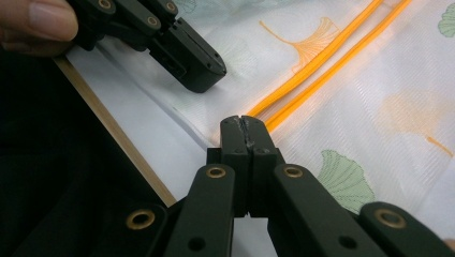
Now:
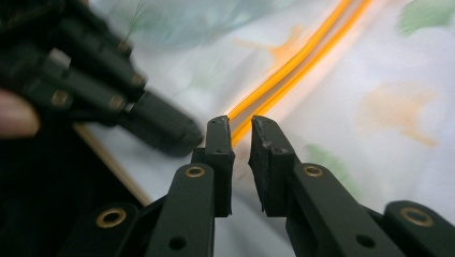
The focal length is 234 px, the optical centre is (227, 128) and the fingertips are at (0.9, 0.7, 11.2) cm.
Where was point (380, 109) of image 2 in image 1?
[404, 113]
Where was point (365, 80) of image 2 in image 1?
[393, 83]
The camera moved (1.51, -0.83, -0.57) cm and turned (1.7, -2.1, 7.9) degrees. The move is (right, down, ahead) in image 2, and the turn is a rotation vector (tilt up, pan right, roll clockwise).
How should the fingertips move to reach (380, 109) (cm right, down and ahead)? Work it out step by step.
In image 1: (404, 113)
Lens distortion: small
Without the rotation = (404, 113) rotated by (-1.7, 2.1, -7.9) degrees = (414, 94)
Disparity in x = 414 − 380 = 34 px
Pixels from centre = 414 − 227 = 187 px
Depth = (focal length × move right − pixels from centre × move ahead) ÷ disparity = (234 × 1.51 − 187 × (-0.57)) ÷ 34 = (353.34 − (-106.59)) ÷ 34 = 459.93 ÷ 34 = 13.5 cm
Right of the camera = (x − centre x) × depth ÷ focal length = (380 − 227) × 13.5 ÷ 234 = 8.8 cm
Down from the camera = (y − centre y) × depth ÷ focal length = (109 − 128) × 13.5 ÷ 234 = -1.1 cm
Offset = (right, down, depth) − fingertips = (8.8, -1.1, 13.5) − (0.9, 0.7, 11.2) = (7.9, -1.8, 2.3) cm
Between the fingers? no
